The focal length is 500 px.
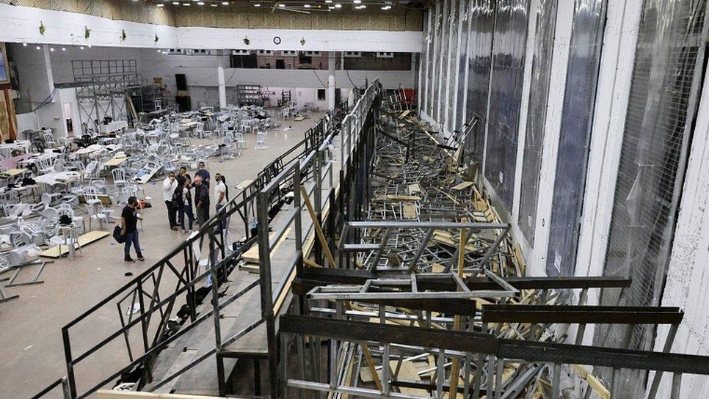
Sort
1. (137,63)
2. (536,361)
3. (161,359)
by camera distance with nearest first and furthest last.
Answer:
(536,361) < (161,359) < (137,63)

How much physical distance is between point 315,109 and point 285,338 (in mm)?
36756

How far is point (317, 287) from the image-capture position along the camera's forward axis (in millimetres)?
4000

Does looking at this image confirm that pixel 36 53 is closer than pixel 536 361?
No

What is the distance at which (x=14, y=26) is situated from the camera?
1674 centimetres

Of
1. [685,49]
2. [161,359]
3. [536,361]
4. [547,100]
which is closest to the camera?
[536,361]

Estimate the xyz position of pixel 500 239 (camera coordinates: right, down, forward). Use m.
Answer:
(1.45, 0.40, 4.99)

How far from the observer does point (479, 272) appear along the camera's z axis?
512 centimetres

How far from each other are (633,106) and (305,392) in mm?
4714

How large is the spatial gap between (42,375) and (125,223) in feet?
13.6

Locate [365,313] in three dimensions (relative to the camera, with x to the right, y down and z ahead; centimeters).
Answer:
(10, 105, 463)

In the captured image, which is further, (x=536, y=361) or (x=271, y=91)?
(x=271, y=91)

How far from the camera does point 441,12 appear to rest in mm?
24516

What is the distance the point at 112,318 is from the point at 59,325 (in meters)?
0.83

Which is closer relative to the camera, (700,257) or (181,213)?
(700,257)

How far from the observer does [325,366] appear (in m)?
6.40

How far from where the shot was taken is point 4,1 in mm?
16258

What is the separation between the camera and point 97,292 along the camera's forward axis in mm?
9618

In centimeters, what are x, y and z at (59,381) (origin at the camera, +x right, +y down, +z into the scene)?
(-319, 197, 542)

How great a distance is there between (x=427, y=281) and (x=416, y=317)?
0.41 metres

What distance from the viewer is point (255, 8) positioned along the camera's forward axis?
31.5m

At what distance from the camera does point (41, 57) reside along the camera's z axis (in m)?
24.1

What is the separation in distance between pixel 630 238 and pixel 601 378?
145 centimetres
